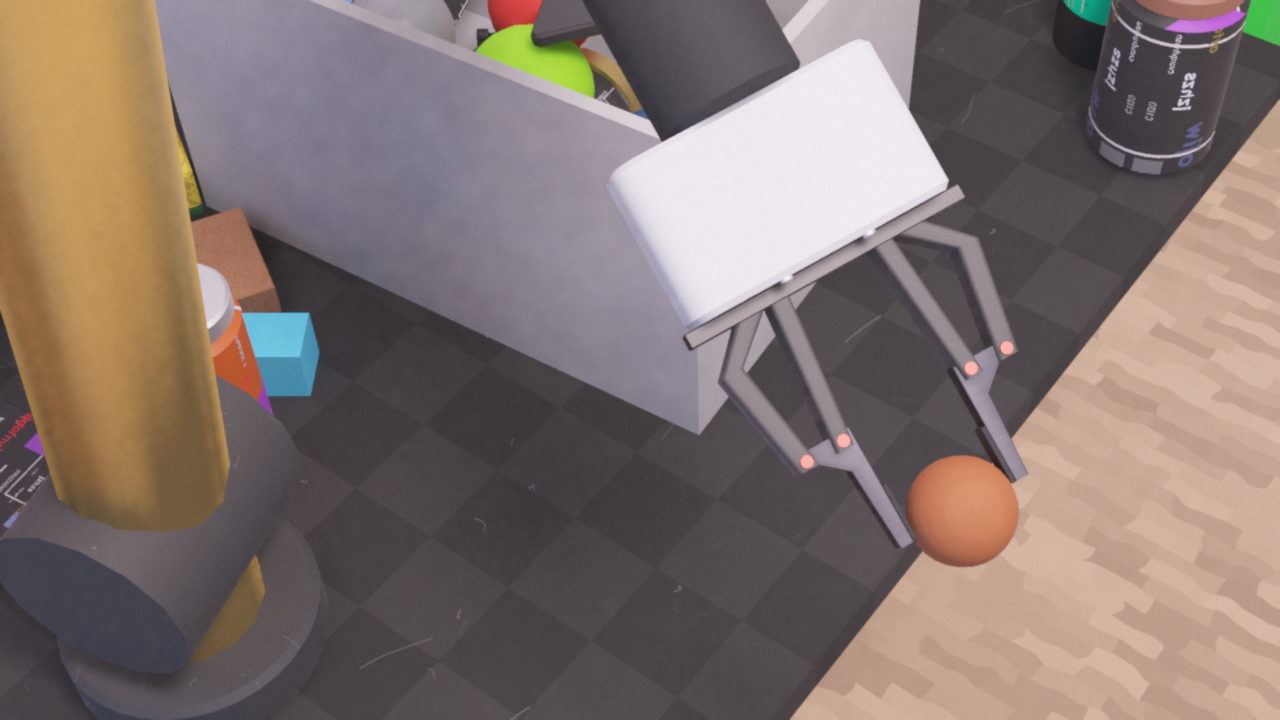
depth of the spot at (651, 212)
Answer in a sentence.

The spot at (651, 212) sits about 0.608 m away.

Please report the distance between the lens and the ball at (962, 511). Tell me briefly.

Roughly 0.604 m from the viewpoint.

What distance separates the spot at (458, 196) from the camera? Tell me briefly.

Somewhere near 0.988 m.

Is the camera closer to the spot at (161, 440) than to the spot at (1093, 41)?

yes

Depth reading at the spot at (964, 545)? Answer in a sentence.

That's 0.607 m.

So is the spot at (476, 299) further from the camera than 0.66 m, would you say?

yes

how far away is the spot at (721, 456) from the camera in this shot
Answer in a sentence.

It's roughly 1.005 m from the lens.

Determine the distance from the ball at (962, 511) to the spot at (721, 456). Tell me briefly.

Best guess: 0.406 m.

